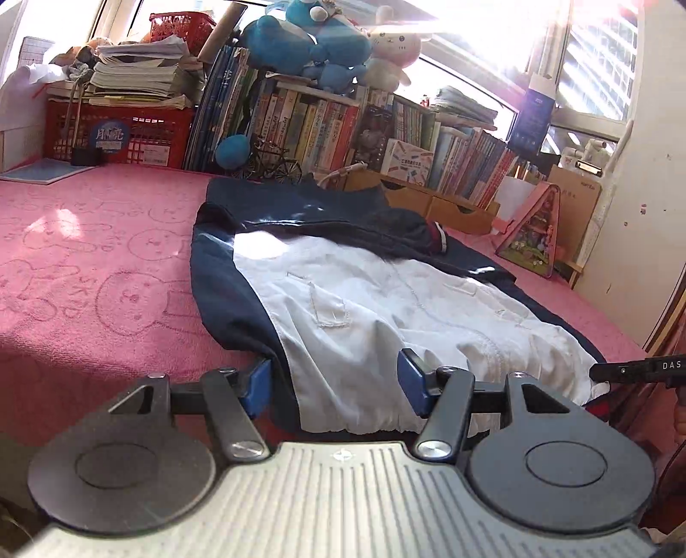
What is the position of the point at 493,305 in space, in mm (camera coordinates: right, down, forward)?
(201, 36, 391)

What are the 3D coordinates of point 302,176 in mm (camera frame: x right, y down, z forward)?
(-92, -242, 732)

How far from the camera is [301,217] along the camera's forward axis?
41.2 cm

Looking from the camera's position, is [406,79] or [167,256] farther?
[406,79]

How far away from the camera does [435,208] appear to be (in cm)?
82.6

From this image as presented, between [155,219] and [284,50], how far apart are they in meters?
0.49

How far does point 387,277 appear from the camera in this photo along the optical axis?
0.36 metres

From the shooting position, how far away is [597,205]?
2.299ft

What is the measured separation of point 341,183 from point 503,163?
0.53 meters

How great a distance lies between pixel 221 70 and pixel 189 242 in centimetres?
45.8

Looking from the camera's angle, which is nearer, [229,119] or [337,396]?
[337,396]

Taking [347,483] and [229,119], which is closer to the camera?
[347,483]

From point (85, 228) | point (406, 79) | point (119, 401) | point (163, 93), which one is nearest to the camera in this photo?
point (119, 401)

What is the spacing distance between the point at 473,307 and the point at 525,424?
32.6 cm

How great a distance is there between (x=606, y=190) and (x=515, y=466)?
100.6cm

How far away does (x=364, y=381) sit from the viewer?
0.17 m

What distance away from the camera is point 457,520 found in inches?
1.56

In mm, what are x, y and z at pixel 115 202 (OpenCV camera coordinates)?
(-309, -104, 351)

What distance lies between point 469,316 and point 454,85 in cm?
89.9

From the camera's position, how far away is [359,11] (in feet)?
2.22

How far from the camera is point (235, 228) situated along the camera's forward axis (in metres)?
0.35

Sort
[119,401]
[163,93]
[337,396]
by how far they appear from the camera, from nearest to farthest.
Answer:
[119,401] < [337,396] < [163,93]

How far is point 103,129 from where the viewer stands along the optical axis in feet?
1.60
